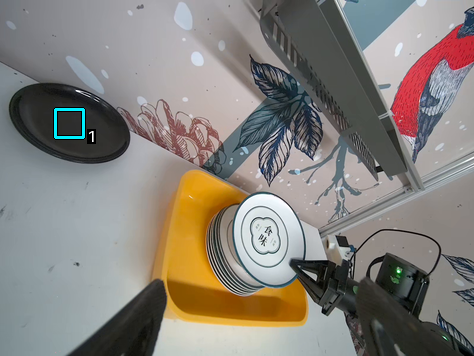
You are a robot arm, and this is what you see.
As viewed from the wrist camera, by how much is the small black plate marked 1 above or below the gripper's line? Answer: Up: 0.8 centimeters.
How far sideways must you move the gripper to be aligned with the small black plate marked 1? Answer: Left: 31.6 centimeters.
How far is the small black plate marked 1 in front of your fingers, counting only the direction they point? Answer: 27.7 centimeters.
